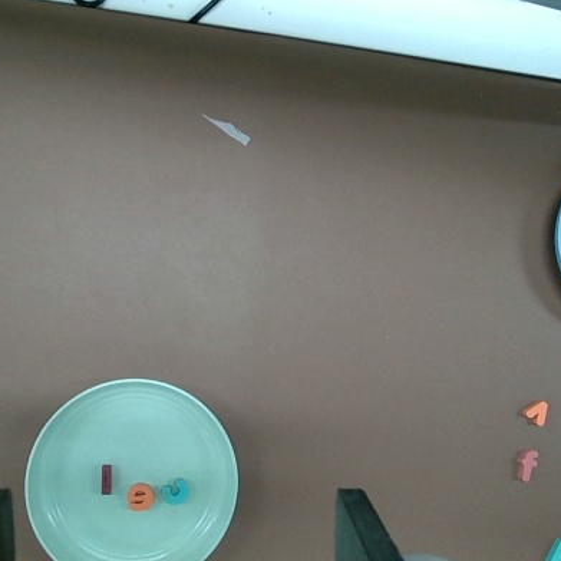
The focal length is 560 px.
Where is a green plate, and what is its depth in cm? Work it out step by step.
Location: (144, 428)
Edge pixels: (26, 484), (237, 484)
Size in pixels = 237 - 26 = 211 px
Physical size ≈ 19.7 cm
Distance from the camera = focal length * physical size / size in pixels = 560 * 19.7 / 211 = 52.3 cm
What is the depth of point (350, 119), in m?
0.584
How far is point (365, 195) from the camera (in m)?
0.581
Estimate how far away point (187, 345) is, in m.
0.557
